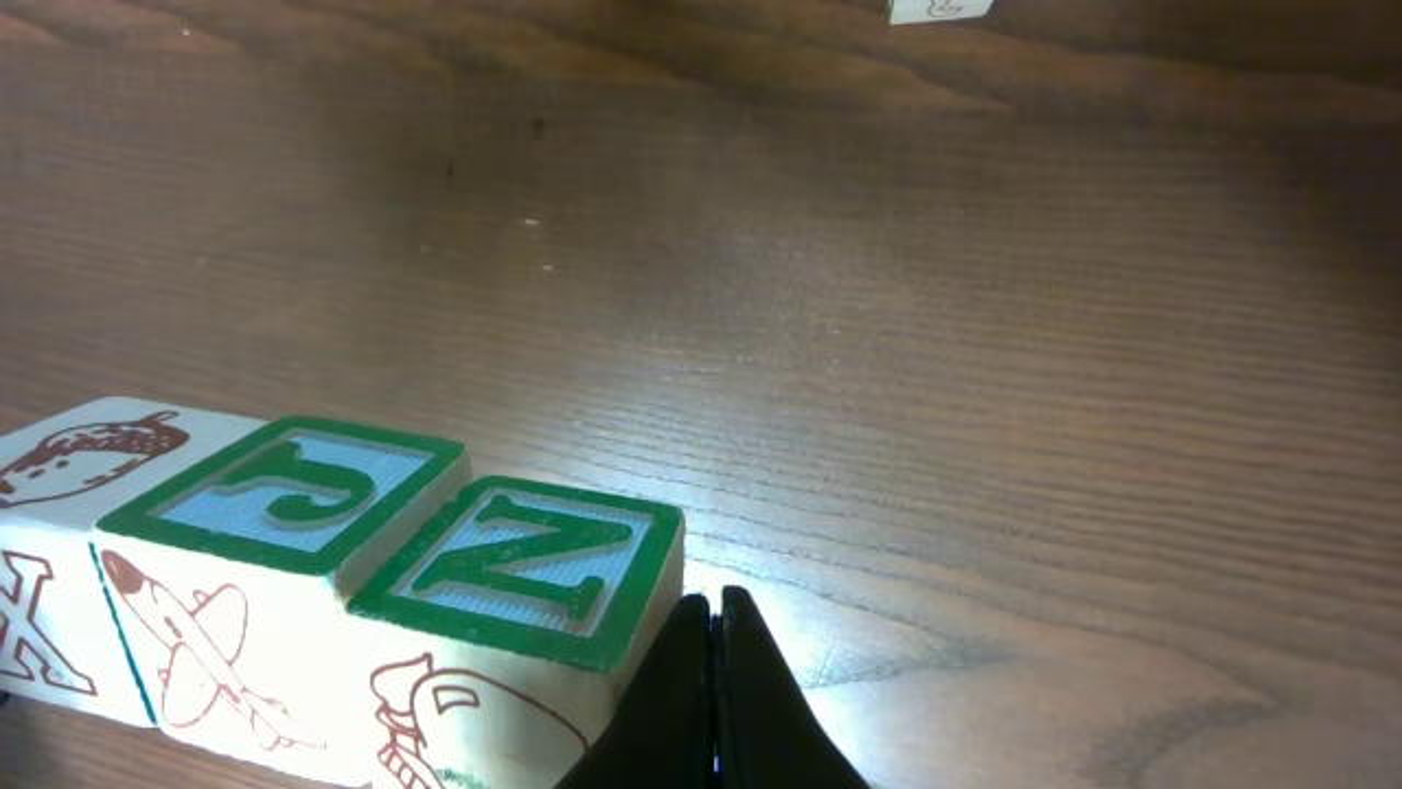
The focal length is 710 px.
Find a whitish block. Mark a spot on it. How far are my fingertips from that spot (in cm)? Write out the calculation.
Where the fingertips would meet: pixel (692, 652), depth: about 9.5 cm
Whitish block: pixel (242, 551), depth: about 8.4 cm
Forward = object depth - fingertip depth = 8.4 - 9.5 = -1.1 cm
Right of the fingertips: about -5.4 cm
Down from the fingertips: about -1.6 cm
Distance = sqrt(forward^2 + right^2 + down^2) = sqrt((-1.1)^2 + (-5.4)^2 + (-1.6)^2) = 5.7 cm
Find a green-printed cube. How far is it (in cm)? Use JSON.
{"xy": [518, 601], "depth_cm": 8.6}
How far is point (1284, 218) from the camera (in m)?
0.217
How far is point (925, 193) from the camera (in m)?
0.235
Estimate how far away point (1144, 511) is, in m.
0.230
